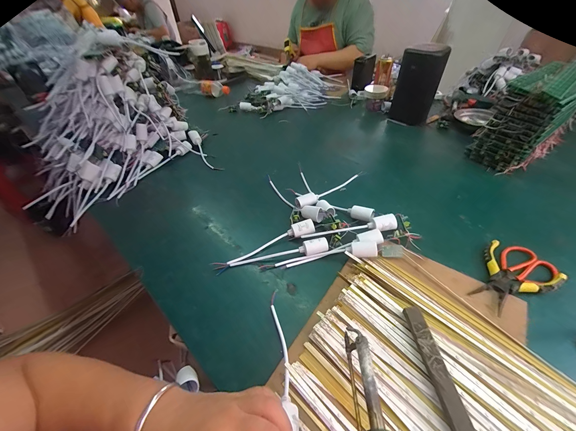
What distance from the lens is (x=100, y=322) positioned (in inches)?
44.01

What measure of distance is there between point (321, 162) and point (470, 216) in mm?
368

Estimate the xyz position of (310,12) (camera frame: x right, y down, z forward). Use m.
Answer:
(0.111, -1.019, 1.215)

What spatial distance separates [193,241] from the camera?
495 millimetres

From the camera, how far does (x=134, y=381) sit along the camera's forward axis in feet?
0.835

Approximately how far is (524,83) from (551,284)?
0.425 meters

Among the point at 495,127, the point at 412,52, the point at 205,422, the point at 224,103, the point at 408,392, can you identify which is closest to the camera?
the point at 205,422

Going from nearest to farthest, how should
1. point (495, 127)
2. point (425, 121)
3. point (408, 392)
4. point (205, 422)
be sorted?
point (205, 422) → point (408, 392) → point (495, 127) → point (425, 121)

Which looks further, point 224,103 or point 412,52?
point 224,103

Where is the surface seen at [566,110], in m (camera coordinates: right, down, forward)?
(0.565, -0.213, 0.491)

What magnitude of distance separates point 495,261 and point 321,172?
0.400m

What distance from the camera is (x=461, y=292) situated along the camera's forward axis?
15.41 inches

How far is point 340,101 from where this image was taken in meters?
0.975

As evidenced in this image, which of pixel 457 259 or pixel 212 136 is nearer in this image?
pixel 457 259

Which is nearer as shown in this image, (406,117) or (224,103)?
(406,117)

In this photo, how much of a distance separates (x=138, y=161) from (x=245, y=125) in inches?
14.82

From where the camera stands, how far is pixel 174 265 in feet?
1.471

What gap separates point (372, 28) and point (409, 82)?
0.545m

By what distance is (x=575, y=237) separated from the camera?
464 mm

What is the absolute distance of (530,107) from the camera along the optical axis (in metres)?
0.514

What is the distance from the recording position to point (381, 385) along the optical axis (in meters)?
0.298

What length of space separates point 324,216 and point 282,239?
9.8 cm

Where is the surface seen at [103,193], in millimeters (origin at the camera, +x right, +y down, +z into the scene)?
(-483, -57, 635)
